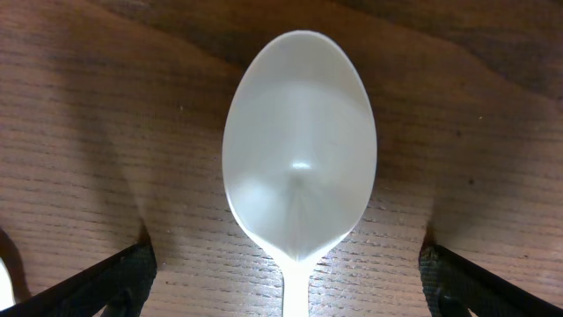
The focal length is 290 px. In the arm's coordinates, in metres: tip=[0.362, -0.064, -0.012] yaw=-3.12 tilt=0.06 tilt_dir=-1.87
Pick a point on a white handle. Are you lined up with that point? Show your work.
White handle: at (296, 281)
Spot straight below the gripper: (281, 260)
Offset right in the picture ≈ 0.005 m
Offset up in the picture ≈ -0.007 m
Picture right, in the arm's axes = (cos(yaw), sin(yaw)) = (cos(-3.12), sin(-3.12)) = (-1.000, -0.022)
Picture up, in the arm's axes = (-sin(yaw), cos(yaw)) = (0.022, -1.000)
Move = offset right × picture right + offset up × picture up = 0.005 × (-1.000, -0.022) + (-0.007) × (0.022, -1.000) = (-0.005, 0.007) m
Target = tip + move = (0.362, -0.064) + (-0.005, 0.007) = (0.357, -0.057) m
Length of the move = √((-0.005)² + 0.007²) = 0.009 m
Lined up (within 0.02 m)? 0.009 < 0.02, so yes
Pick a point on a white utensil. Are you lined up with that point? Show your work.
White utensil: at (300, 142)
Spot straight below the gripper: (281, 260)
Offset right in the picture ≈ 0.004 m
Offset up in the picture ≈ 0.045 m
Picture right, in the arm's axes = (cos(yaw), sin(yaw)) = (cos(-3.12), sin(-3.12)) = (-1.000, -0.022)
Picture up, in the arm's axes = (-sin(yaw), cos(yaw)) = (0.022, -1.000)
Move = offset right × picture right + offset up × picture up = 0.004 × (-1.000, -0.022) + 0.045 × (0.022, -1.000) = (-0.003, -0.045) m
Target = tip + move = (0.362, -0.064) + (-0.003, -0.045) = (0.359, -0.109) m
Length of the move = √((-0.003)² + (-0.045)²) = 0.045 m
Lined up (within 0.02 m)? 0.045 ≥ 0.02, so no
